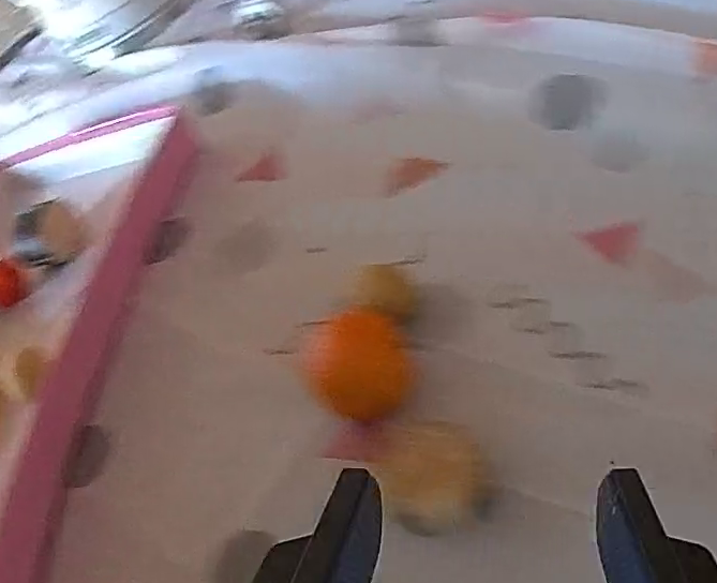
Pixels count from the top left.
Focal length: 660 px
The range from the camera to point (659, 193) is 25.9 cm.
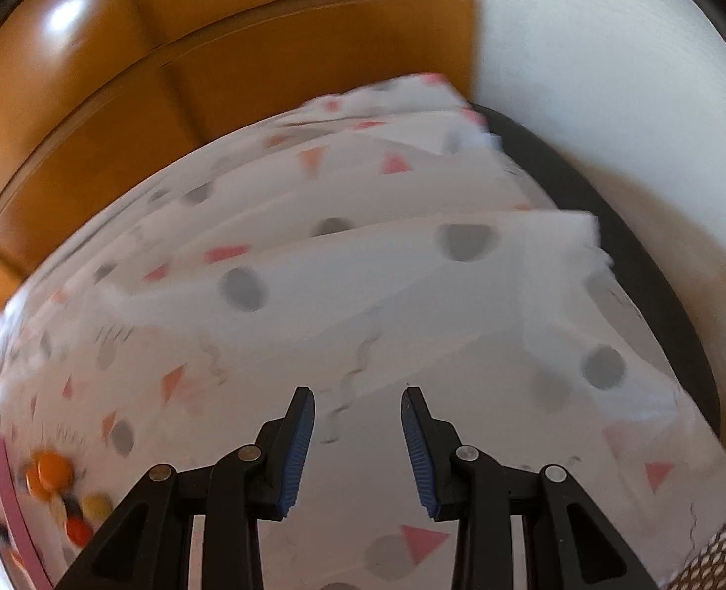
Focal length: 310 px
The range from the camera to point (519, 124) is 32.1 cm.
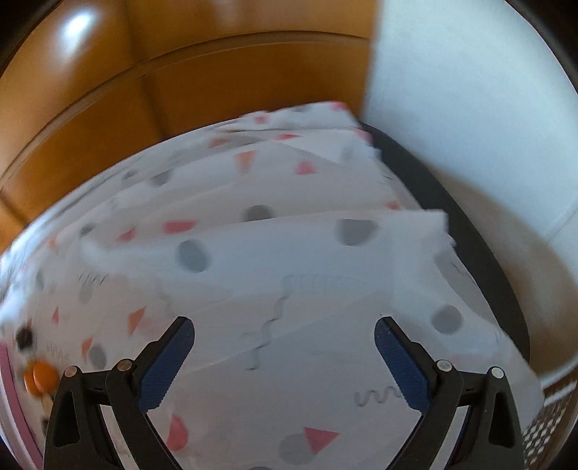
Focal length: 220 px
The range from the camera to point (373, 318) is 17.3 cm.
